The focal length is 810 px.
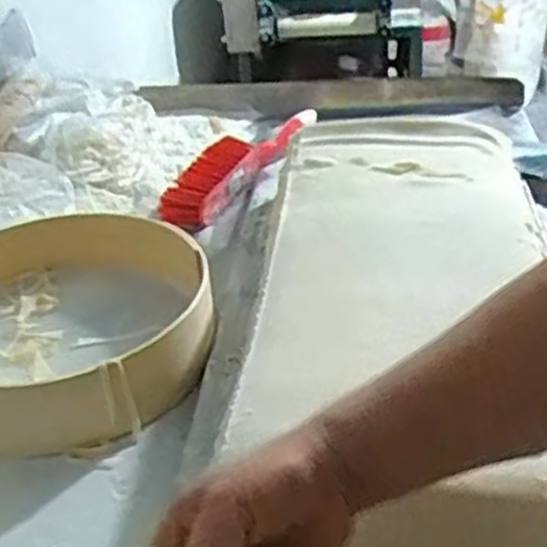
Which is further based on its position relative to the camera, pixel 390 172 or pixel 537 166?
pixel 537 166

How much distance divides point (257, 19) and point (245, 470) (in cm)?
194.8

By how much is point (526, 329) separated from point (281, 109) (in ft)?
3.098

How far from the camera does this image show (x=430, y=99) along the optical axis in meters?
1.262

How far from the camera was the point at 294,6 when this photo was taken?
6.945ft

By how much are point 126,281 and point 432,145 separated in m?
0.367

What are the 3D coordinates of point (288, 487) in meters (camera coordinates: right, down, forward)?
(0.007, 0.100, 0.382)

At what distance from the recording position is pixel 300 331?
63.6 centimetres

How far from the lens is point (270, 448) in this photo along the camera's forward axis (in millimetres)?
400

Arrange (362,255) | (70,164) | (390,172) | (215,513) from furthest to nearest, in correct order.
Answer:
1. (70,164)
2. (390,172)
3. (362,255)
4. (215,513)

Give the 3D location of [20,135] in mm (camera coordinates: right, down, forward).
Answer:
(-335, -182, 1069)

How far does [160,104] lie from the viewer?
1.260 m

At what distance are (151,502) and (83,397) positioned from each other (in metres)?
0.101

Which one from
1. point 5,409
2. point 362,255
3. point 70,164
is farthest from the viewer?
point 70,164

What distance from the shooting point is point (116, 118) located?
3.776 feet

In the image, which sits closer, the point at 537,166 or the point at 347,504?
the point at 347,504

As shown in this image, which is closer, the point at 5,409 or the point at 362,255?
the point at 5,409

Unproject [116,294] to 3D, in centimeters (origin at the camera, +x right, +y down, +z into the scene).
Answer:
(-17.0, 2.2, 87.4)

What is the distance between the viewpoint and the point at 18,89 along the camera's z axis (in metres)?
1.174

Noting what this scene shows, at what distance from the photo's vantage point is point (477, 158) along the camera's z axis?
85.3 cm

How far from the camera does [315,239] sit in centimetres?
74.8

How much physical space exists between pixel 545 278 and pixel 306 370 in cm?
22.2

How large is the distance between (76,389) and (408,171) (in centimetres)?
40.6
